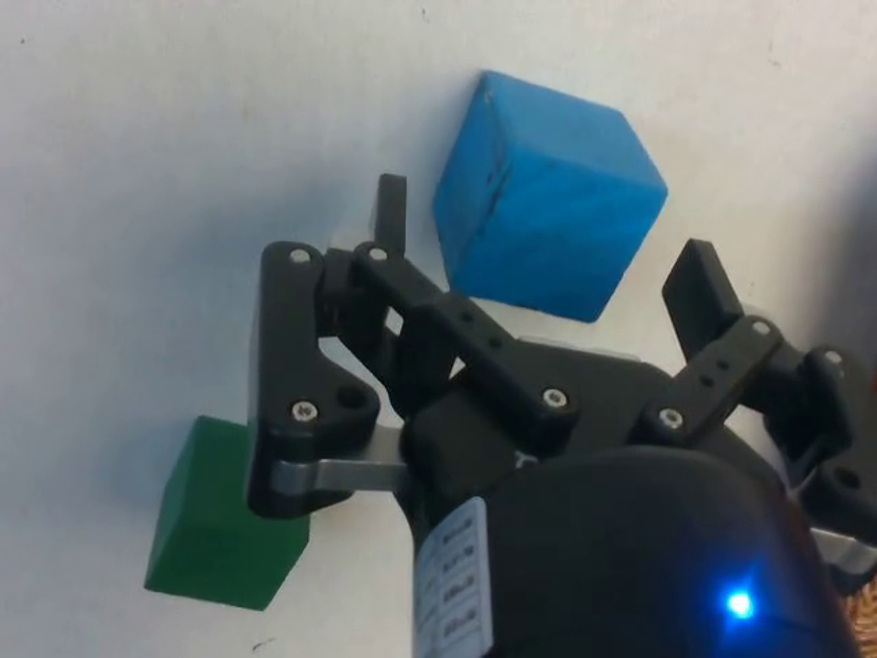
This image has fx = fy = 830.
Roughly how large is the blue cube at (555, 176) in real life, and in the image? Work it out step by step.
Actual span ≈ 6.7 cm
Endpoints: (516, 305), (580, 99)
Span in pixels = √((580 − 516)² + (305 − 99)²) = 216 px
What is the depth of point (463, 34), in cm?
24.8
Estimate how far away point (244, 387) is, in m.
0.330
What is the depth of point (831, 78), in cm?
26.7
